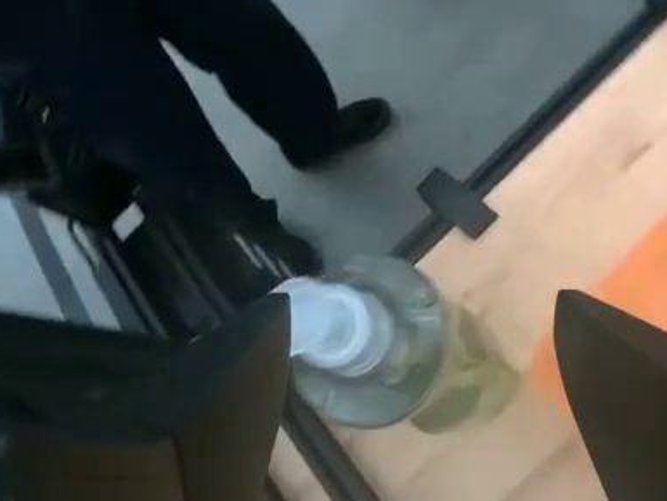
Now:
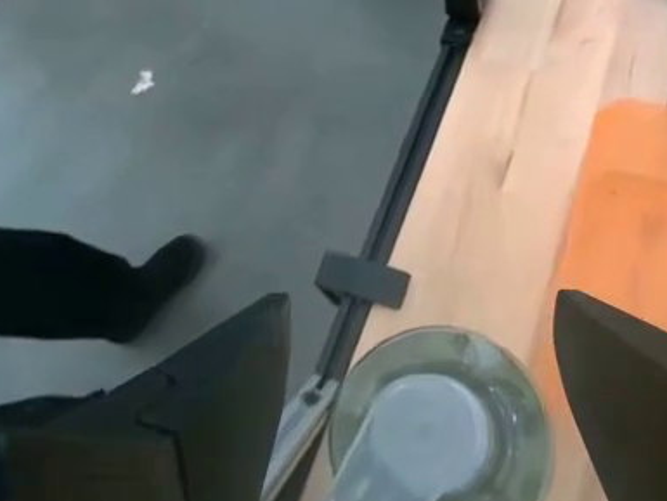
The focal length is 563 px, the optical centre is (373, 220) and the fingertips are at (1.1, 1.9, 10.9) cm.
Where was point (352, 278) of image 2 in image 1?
[447, 197]
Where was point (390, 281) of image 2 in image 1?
[477, 214]
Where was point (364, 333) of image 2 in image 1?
[438, 245]
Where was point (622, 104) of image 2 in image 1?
out of view
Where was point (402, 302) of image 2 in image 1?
[479, 236]
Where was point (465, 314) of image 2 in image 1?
[526, 270]
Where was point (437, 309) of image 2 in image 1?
[505, 255]
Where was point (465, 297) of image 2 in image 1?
[532, 256]
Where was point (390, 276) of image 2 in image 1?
[480, 210]
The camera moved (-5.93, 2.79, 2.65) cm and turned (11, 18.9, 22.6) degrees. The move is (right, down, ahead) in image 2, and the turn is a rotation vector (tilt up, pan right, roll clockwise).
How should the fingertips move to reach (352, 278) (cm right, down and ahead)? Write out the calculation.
In image 1: (447, 197)
Lens distortion: small
Without the rotation = (447, 197) rotated by (-11, -18.9, -22.6) degrees = (270, 314)
Disparity in x = 270 − 352 = -82 px
Pixels from centre = 270 − 373 = -103 px
Depth = (focal length × move right − pixels from centre × move ahead) / disparity = (563 × (-5.93) − (-103) × 2.65) / (-82) = (-3338.59 − (-272.95)) / (-82) = -3065.64 / (-82) = 37.4 cm
Right of the camera = (x − centre x) × depth / focal length = (352 − 373) × 37.4 / 563 = -1.4 cm
Down from the camera = (y − centre y) × depth / focal length = (278 − 220) × 37.4 / 563 = 3.9 cm
Offset = (right, down, depth) − fingertips = (-1.4, 3.9, 37.4) − (1.1, 1.9, 10.9) = (-2.5, 2.0, 26.5) cm
Would the fingertips close on that exact spot? no
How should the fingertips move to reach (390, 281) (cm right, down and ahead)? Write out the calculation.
In image 1: (477, 214)
Lens distortion: small
Without the rotation = (477, 214) rotated by (-11, -18.9, -22.6) degrees = (305, 318)
Disparity in x = 305 − 390 = -85 px
Pixels from centre = 305 − 373 = -68 px
Depth = (focal length × move right − pixels from centre × move ahead) / disparity = (563 × (-5.93) − (-68) × 2.65) / (-85) = (-3338.59 − (-180.2)) / (-85) = -3158.39 / (-85) = 37.2 cm
Right of the camera = (x − centre x) × depth / focal length = (390 − 373) × 37.2 / 563 = 1.1 cm
Down from the camera = (y − centre y) × depth / focal length = (281 − 220) × 37.2 / 563 = 4.0 cm
Offset = (right, down, depth) − fingertips = (1.1, 4.0, 37.2) − (1.1, 1.9, 10.9) = (0.0, 2.1, 26.3) cm
Would the fingertips close on that exact spot? no
